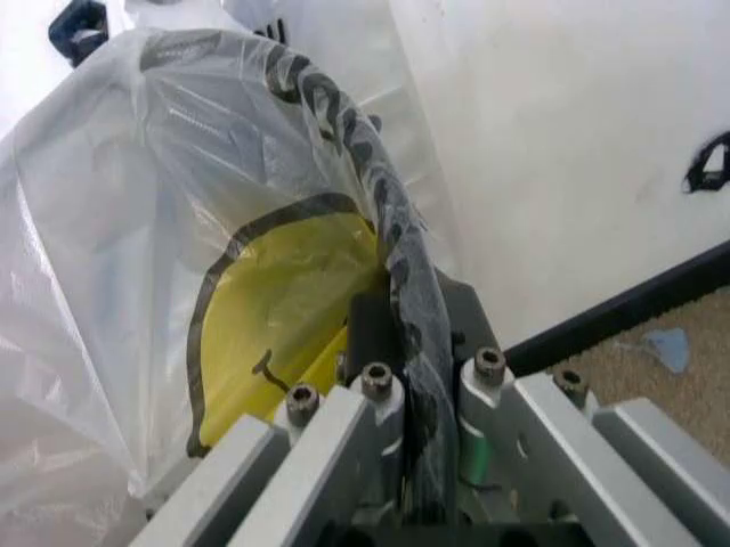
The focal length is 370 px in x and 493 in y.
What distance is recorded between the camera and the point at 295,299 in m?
0.131

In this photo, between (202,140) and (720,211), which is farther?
(720,211)

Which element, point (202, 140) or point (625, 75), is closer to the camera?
point (202, 140)

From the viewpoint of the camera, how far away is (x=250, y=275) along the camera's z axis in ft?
0.430

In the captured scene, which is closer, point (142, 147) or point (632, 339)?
point (142, 147)

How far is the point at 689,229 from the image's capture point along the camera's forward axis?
0.435 meters

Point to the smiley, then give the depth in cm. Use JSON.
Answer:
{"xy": [285, 296], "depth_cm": 13.1}

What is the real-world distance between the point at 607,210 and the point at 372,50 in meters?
0.306

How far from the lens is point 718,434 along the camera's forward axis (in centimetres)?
39.3

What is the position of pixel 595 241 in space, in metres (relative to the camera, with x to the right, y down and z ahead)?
(0.282, -0.031, 0.439)

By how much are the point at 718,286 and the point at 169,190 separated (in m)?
0.622

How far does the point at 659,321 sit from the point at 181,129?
0.582 m

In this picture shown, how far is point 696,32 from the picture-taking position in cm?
33.7

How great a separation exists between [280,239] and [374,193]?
43 millimetres

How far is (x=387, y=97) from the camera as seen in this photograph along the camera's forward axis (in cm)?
33.0

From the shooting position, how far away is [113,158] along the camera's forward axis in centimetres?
14.3

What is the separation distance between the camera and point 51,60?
0.336 metres

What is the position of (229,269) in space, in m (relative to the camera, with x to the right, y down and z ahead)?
(-0.047, -0.002, 0.132)
